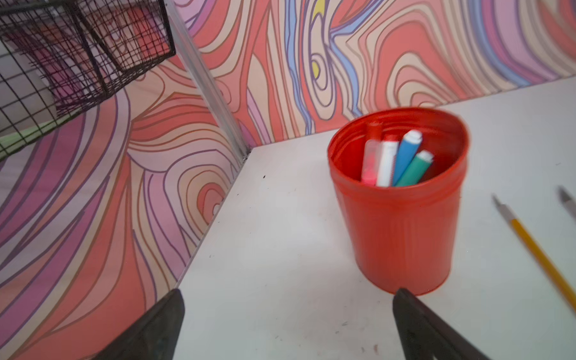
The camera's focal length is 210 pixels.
Q: If you stretched a string from pixel (354, 154) straight to pixel (384, 85), how long would it be?
Options: 132.0 cm | 33.6 cm | 83.6 cm | 53.0 cm
A: 33.6 cm
Q: Verify: pixel (354, 154) has smaller depth from the camera than pixel (75, 151).
Options: No | Yes
A: Yes
Q: Pixel (114, 207) and pixel (426, 84): which of them is farther from the lens?
Options: pixel (426, 84) | pixel (114, 207)
A: pixel (426, 84)
Q: Where along the depth axis is pixel (246, 208), counting from the camera?
Options: 28.1 cm | 99.5 cm | 42.9 cm | 65.3 cm
A: 42.9 cm
Q: From where this photo was taken, how far away is pixel (384, 85)?
Options: 24.2 cm | 47.4 cm | 12.4 cm
A: 47.4 cm
Q: Measure how far pixel (426, 84) and pixel (114, 207) are from each other.
Options: 16.9 cm | 62.3 cm | 8.8 cm | 32.4 cm
A: 62.3 cm
